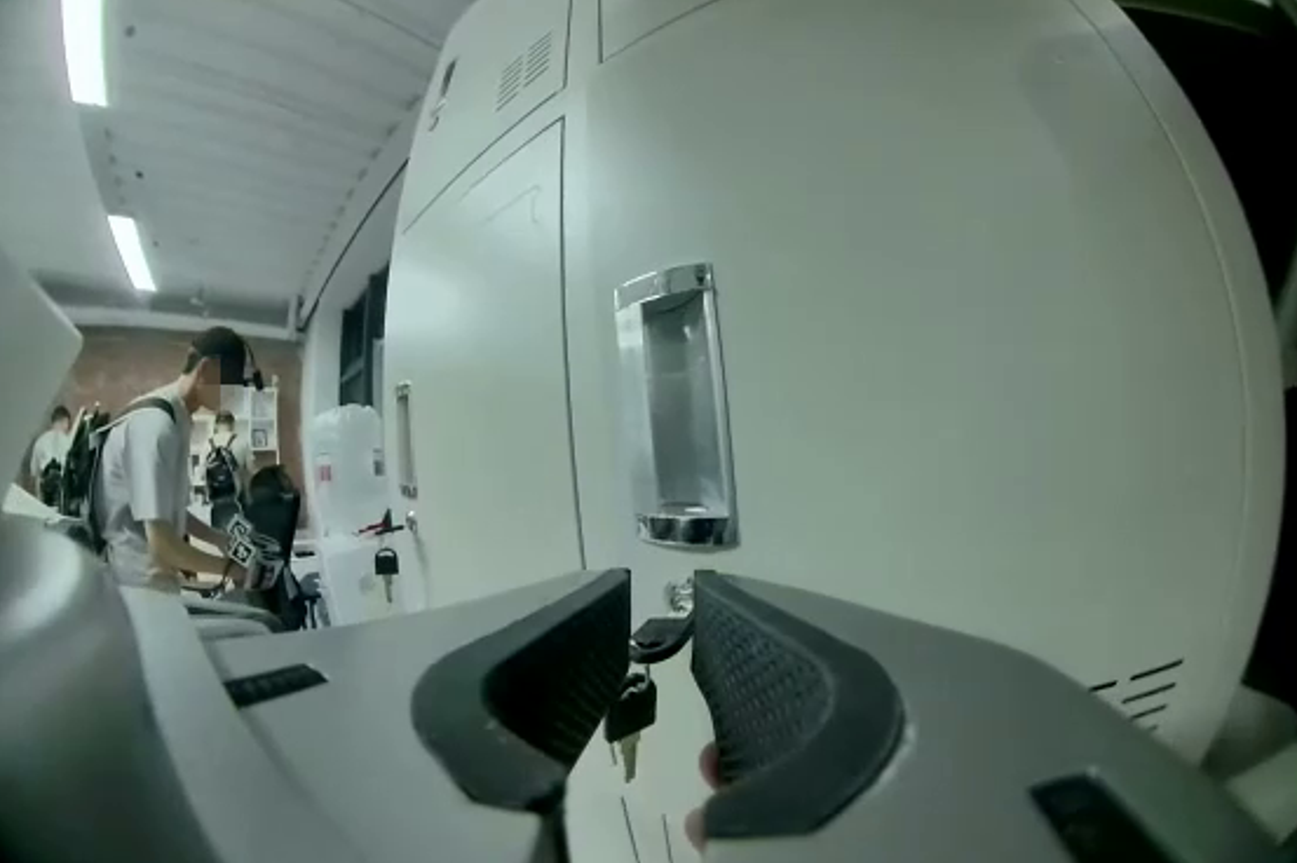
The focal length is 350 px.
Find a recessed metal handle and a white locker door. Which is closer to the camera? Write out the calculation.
Recessed metal handle: pixel (678, 409), depth ≈ 14.3 cm
White locker door: pixel (915, 320), depth ≈ 9.9 cm
Depths: 9.9 < 14.3
Closer to the camera: white locker door
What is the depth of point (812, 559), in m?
0.113
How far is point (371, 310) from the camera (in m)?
2.338
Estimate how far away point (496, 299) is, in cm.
21.3
